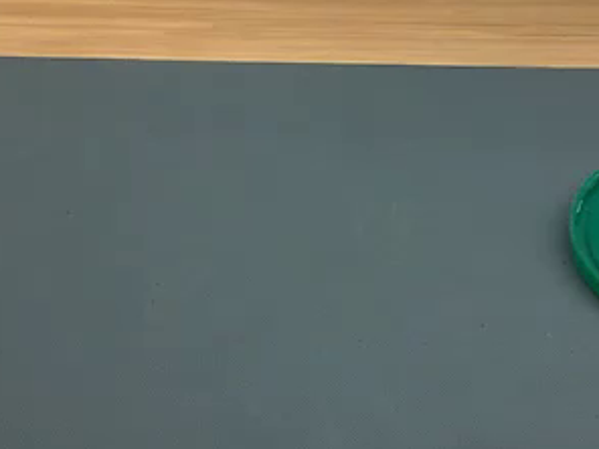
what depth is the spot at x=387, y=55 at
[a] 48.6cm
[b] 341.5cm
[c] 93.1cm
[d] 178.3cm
[a] 48.6cm
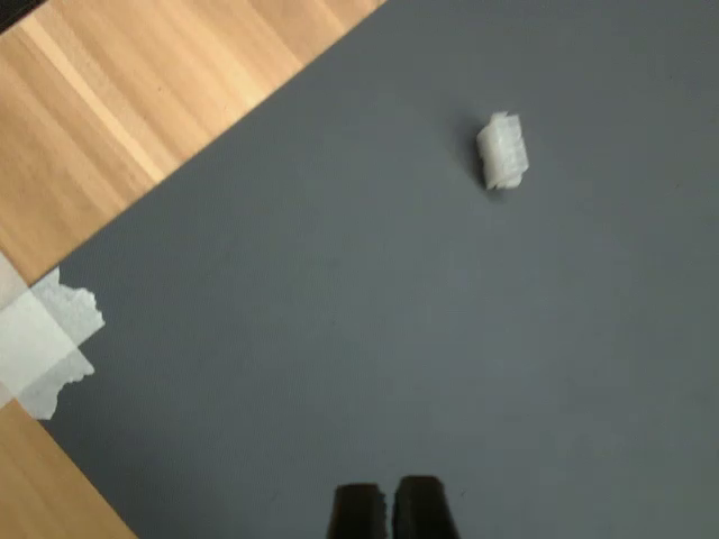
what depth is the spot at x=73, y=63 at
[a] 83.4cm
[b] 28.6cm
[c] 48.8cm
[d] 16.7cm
[b] 28.6cm
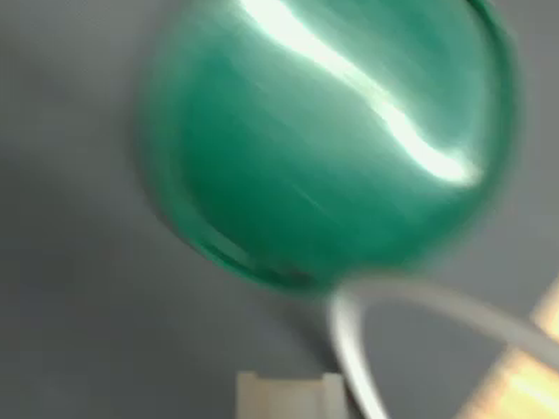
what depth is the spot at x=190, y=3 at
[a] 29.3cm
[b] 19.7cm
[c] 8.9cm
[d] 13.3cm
[b] 19.7cm
